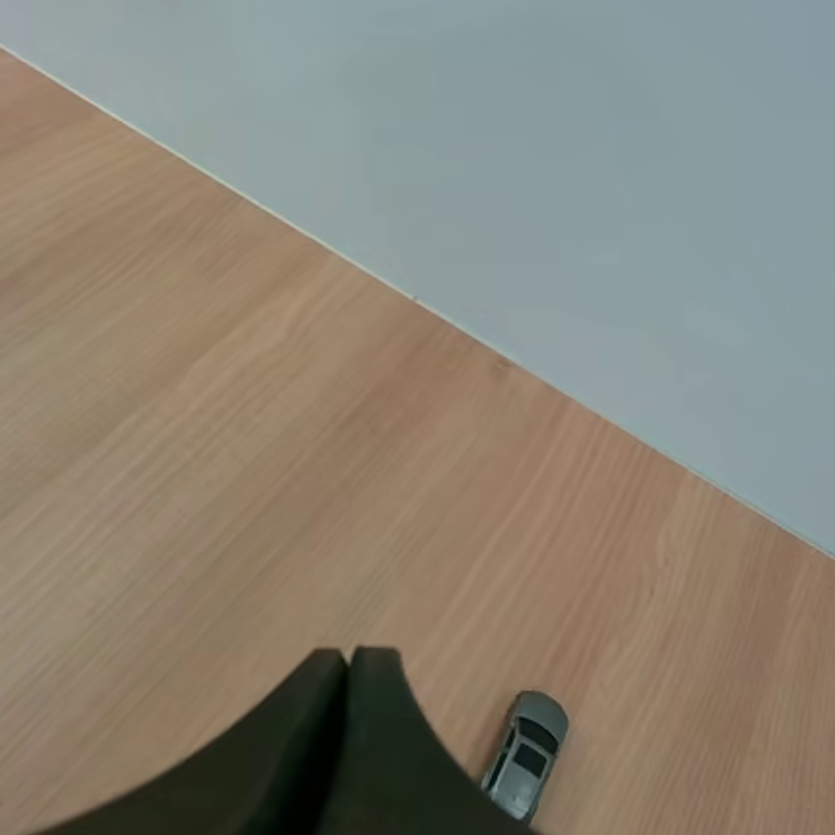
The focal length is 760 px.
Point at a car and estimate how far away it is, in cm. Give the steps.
Position in the image: (537, 726)
Endpoints: (502, 745), (553, 765)
Apparent size = sqrt((553 - 502)^2 + (765 - 745)^2) = 55 px
Physical size: about 2.3 cm
Distance = focal length * physical size / apparent size = 760 * 2.3 / 55 = 31.8 cm
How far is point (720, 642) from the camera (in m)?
0.40
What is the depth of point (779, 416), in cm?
41.2
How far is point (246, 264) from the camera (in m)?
0.47
